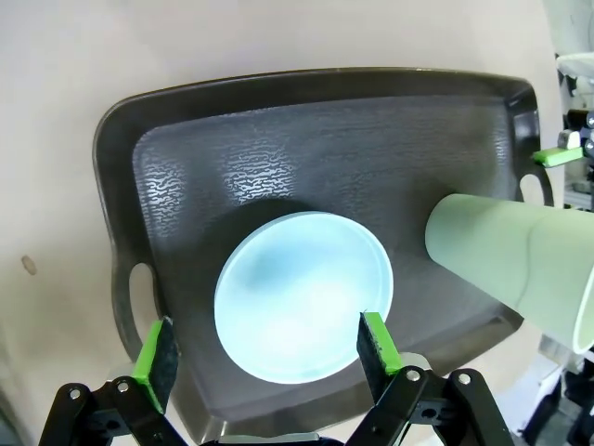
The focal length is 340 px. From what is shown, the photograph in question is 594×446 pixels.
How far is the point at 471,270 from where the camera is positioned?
0.764ft

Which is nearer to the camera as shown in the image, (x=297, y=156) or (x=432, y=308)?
(x=297, y=156)

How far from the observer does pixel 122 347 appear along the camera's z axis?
8.85 inches

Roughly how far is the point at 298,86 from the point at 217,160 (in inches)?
2.80

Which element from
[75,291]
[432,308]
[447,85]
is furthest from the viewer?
[432,308]

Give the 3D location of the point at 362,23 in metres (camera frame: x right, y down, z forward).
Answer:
(0.052, -0.159, 0.226)

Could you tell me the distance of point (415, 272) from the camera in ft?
0.942

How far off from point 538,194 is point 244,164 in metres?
0.320

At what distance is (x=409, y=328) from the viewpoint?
0.300 meters

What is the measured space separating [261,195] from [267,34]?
0.375ft

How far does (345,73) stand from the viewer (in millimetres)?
203

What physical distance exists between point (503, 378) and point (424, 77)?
444mm

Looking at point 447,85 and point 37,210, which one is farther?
point 447,85

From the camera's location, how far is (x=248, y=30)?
203mm

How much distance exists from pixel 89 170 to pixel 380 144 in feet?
0.690

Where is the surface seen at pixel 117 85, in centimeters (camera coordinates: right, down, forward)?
(-11.7, -9.3, 18.6)

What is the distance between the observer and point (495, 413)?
0.253ft

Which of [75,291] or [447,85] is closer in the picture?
[75,291]

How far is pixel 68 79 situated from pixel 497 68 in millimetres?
380

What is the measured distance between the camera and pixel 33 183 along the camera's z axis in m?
0.180

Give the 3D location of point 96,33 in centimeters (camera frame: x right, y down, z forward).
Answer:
(-13.4, -13.0, 17.1)

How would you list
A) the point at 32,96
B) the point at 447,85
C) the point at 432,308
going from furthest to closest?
the point at 432,308, the point at 447,85, the point at 32,96

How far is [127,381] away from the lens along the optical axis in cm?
9.2
